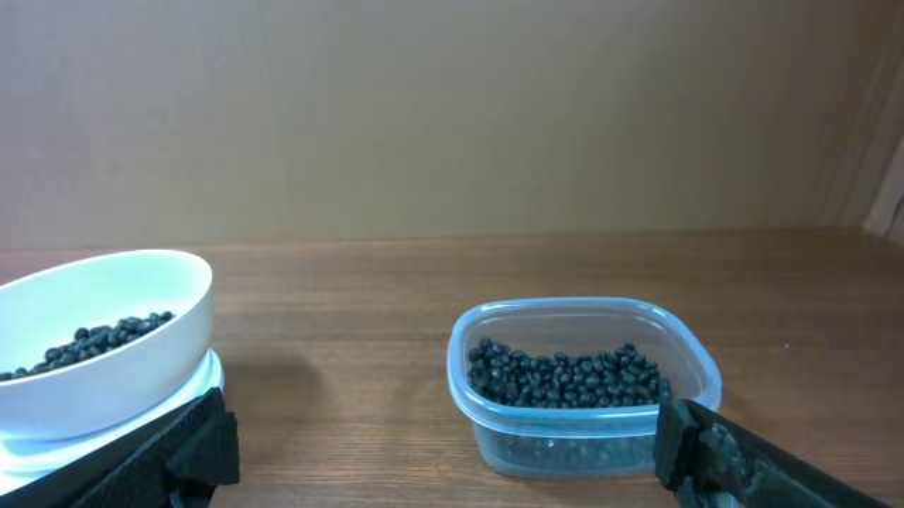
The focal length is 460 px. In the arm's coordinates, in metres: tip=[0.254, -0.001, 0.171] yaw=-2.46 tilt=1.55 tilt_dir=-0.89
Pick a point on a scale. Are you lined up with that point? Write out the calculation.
Scale: at (33, 459)
Spot straight below the gripper: below the image
Error right in the image ~ -0.254 m
Error up in the image ~ 0.120 m
Image right, in the arm's axes = (cos(yaw), sin(yaw)) = (cos(-2.46), sin(-2.46)) = (-0.777, -0.630)
Image up, in the arm's axes = (-sin(yaw), cos(yaw)) = (0.630, -0.777)
Move = error right * image right + error up * image up = -0.254 * (-0.777, -0.630) + 0.120 * (0.630, -0.777) = (0.273, 0.067) m
Target = tip + move = (0.254, -0.001) + (0.273, 0.067) = (0.527, 0.066) m
Distance to move = sqrt(0.273**2 + 0.067**2) = 0.281 m
Lined up (within 0.02 m)? 0.281 >= 0.02, so no
